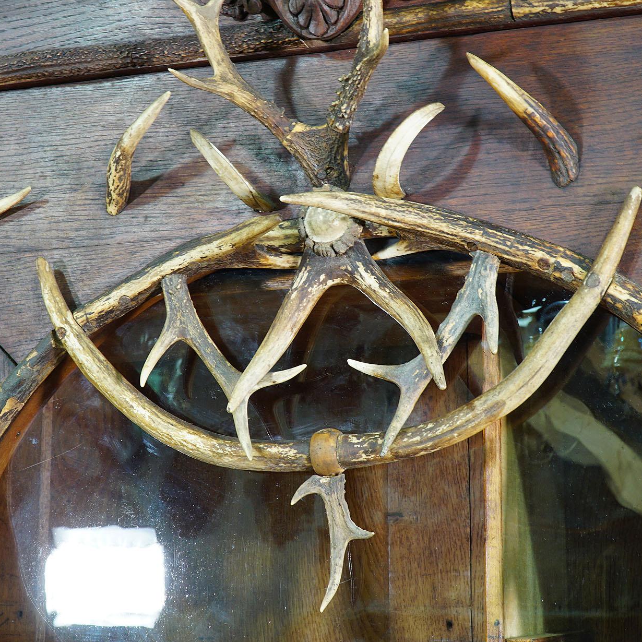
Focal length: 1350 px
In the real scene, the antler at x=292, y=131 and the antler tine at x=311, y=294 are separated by 124 mm, point to point.
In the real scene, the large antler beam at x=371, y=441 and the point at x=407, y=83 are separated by 274 mm, point to point.
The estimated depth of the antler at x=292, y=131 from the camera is 1008 mm.
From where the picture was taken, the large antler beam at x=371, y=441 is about 963 mm away.
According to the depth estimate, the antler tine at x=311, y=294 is 988 mm from the camera.
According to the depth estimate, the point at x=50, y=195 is 1099 mm from the camera.
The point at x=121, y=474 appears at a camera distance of 1123 mm.
